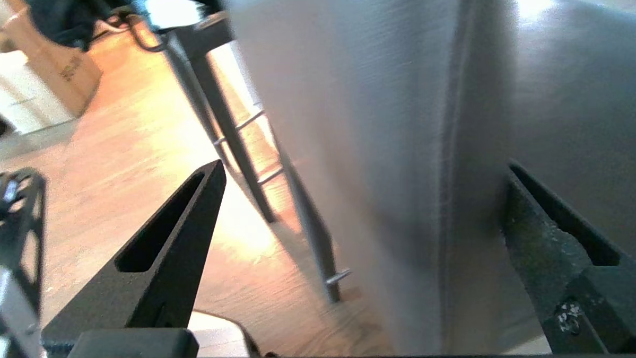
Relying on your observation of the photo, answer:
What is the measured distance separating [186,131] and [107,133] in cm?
42.8

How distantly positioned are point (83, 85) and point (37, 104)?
26.0 cm

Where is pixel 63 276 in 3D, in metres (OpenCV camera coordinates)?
(-0.783, 0.300, 1.047)

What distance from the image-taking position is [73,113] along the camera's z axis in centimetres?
171.6

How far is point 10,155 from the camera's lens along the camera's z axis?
1.622m

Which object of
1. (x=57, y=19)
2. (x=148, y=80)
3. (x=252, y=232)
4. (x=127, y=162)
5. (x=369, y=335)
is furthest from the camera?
(x=148, y=80)

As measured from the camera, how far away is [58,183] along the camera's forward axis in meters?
1.383

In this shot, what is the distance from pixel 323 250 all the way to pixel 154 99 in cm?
145.5

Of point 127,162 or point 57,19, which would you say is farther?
point 127,162

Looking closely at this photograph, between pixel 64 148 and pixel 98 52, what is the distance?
1095 mm

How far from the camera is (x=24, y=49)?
156.6 centimetres

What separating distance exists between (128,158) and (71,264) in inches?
18.81

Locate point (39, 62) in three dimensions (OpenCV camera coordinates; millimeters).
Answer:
(-1297, -542, 1587)

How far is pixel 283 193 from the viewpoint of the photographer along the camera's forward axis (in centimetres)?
106.7

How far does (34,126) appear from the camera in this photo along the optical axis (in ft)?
5.577

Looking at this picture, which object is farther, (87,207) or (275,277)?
(87,207)

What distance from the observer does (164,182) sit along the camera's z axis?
1.244m

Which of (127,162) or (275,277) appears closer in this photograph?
(275,277)

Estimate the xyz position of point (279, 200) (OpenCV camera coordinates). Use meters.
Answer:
(-0.116, 0.068, 1.044)

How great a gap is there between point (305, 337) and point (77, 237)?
893 millimetres

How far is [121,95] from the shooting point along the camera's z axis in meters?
1.803

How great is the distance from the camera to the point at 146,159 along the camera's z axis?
1.366 m

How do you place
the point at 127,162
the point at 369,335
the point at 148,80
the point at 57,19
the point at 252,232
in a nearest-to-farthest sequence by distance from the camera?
the point at 57,19, the point at 369,335, the point at 252,232, the point at 127,162, the point at 148,80
